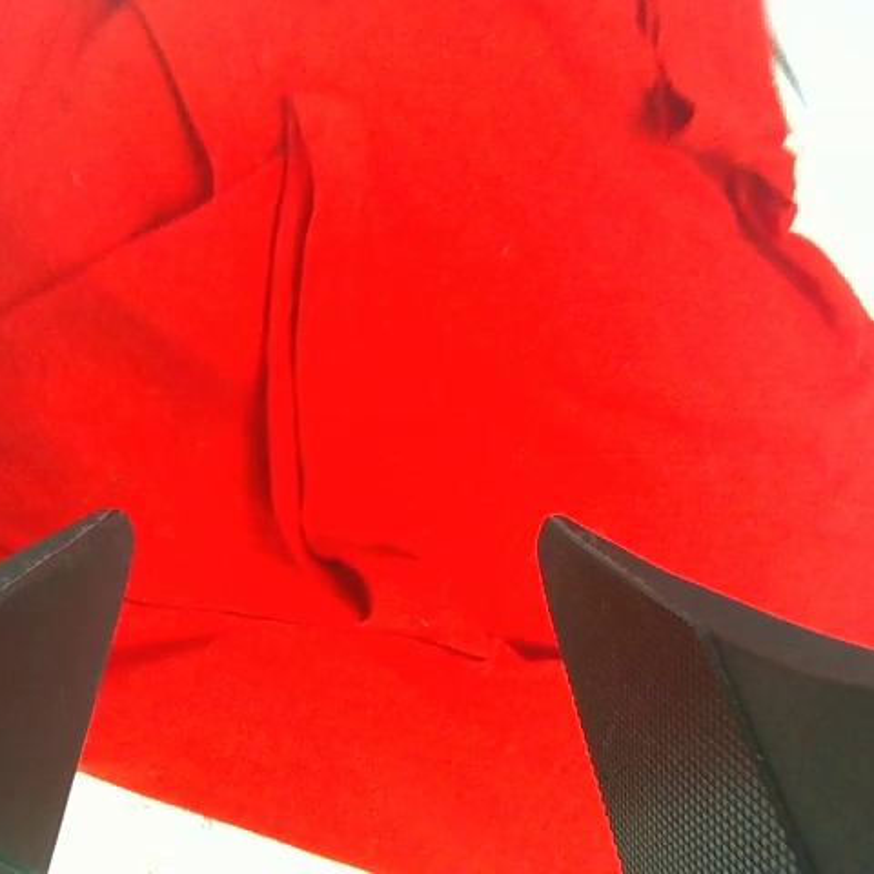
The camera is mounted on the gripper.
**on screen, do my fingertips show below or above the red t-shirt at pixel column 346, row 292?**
below

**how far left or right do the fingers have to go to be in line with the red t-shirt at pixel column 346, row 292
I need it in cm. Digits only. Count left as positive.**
-0.4

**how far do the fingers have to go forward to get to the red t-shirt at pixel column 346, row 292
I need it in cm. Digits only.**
9.8

